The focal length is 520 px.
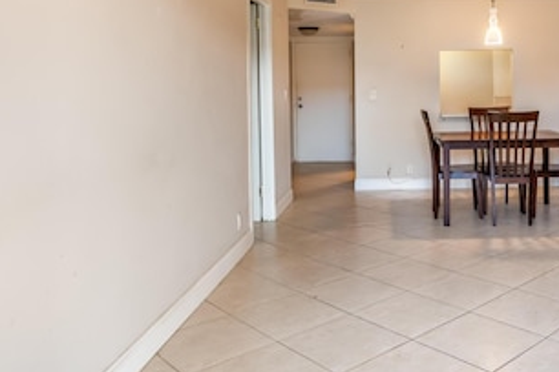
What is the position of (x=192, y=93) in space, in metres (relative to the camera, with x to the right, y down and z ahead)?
(-0.45, -0.52, 2.98)

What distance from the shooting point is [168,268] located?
2.79 metres

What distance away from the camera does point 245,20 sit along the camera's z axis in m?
3.93

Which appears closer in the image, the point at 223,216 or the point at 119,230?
the point at 119,230

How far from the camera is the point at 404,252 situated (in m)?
3.80

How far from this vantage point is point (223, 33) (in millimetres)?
3435

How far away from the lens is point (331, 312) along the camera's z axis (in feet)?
9.54

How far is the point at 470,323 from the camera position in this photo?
261 centimetres

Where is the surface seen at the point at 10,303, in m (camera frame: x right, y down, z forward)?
(-0.72, 0.31, 1.72)

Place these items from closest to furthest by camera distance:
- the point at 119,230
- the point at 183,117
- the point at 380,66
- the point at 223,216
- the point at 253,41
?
1. the point at 119,230
2. the point at 183,117
3. the point at 223,216
4. the point at 253,41
5. the point at 380,66

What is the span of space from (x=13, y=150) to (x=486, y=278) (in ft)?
8.55

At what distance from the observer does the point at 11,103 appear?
5.40 ft

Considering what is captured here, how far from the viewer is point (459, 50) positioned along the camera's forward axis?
5638 millimetres

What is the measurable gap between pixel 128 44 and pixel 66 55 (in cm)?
42

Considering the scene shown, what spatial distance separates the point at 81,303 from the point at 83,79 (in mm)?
775

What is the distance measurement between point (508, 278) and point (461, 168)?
1.56 meters

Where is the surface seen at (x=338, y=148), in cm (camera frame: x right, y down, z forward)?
(100, -62, 853)

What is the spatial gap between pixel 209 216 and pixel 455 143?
2147 millimetres

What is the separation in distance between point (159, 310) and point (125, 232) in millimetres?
543

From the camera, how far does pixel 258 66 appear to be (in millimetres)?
4711

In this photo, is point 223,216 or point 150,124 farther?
point 223,216

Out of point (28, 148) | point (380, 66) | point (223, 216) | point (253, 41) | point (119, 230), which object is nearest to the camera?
point (28, 148)
